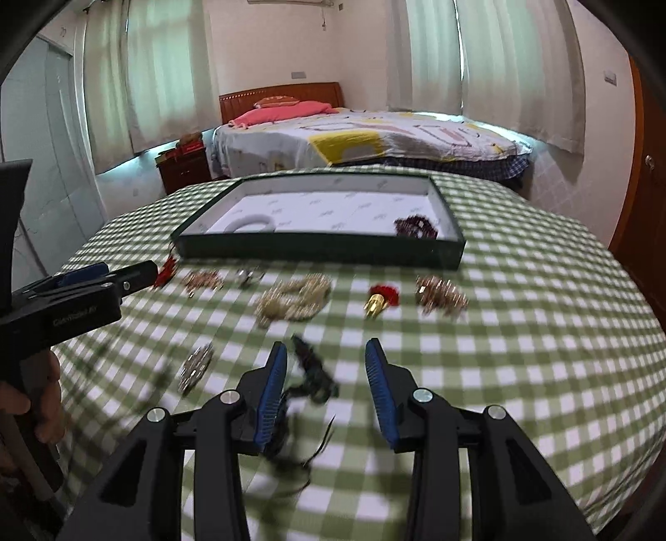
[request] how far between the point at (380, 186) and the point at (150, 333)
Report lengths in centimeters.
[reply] Around 37.5 centimeters, point to point.
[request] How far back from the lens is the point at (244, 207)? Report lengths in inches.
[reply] The point at (244, 207) sits about 15.4 inches away.
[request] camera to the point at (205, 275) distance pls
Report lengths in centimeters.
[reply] Approximately 25.3 centimeters.
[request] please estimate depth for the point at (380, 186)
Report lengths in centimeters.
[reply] Looks like 38.3 centimeters.
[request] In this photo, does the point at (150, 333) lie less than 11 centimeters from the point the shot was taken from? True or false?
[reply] false
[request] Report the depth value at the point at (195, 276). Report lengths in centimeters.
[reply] About 25.3 centimeters.
